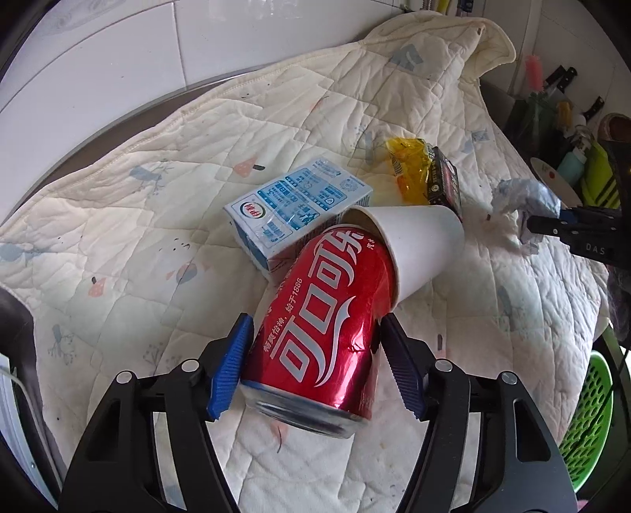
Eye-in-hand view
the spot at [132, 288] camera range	17 centimeters
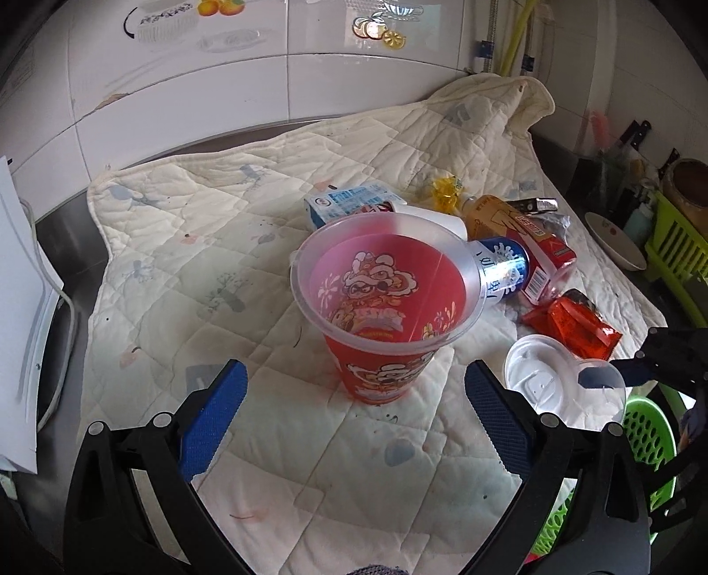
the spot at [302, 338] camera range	23 centimeters
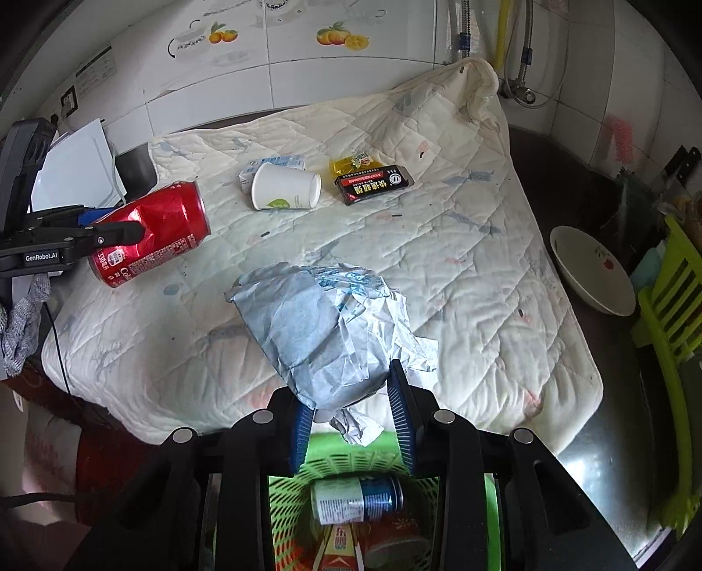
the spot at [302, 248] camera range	32 centimeters
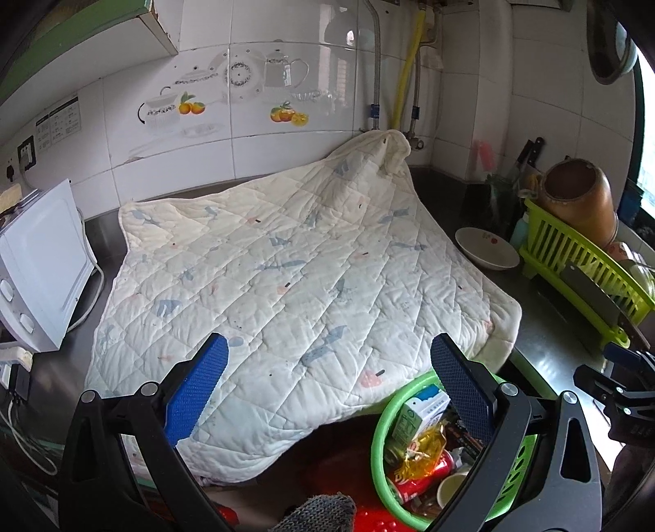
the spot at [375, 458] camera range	24 centimeters
